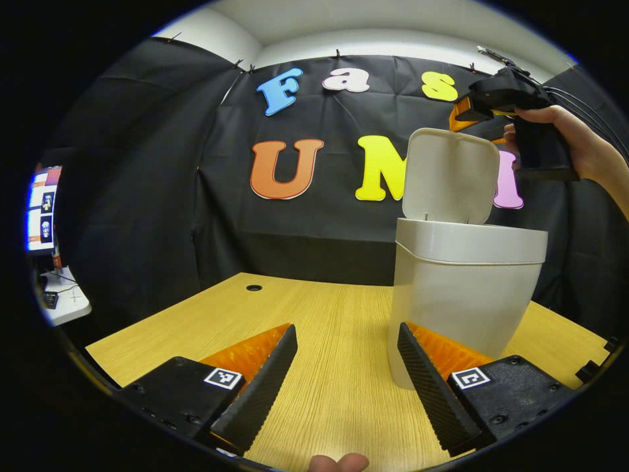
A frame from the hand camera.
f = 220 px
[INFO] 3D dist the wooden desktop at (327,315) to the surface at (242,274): 0.449 meters
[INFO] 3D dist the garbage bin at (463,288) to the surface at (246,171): 0.861 meters
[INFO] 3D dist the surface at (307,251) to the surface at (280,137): 0.541 meters
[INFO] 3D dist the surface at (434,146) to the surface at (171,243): 0.896 meters
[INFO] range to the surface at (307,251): 0.766 meters
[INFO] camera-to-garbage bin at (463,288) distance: 0.171 meters
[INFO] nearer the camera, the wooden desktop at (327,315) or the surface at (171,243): the wooden desktop at (327,315)
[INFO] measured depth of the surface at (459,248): 0.168 meters
